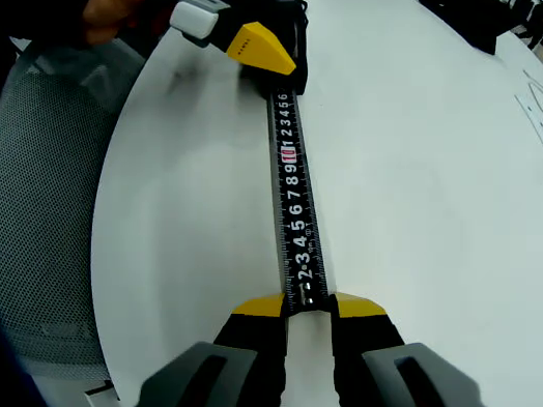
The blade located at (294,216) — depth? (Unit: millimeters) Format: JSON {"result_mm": 129}
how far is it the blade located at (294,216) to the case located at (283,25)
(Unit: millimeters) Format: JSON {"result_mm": 137}
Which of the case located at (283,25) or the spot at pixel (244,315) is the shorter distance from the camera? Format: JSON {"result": "spot at pixel (244,315)"}
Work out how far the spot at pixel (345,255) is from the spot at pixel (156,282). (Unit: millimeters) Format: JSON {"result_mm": 138}
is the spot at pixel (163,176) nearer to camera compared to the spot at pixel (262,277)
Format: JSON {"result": false}
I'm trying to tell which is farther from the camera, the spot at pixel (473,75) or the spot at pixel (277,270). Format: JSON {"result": "spot at pixel (473,75)"}
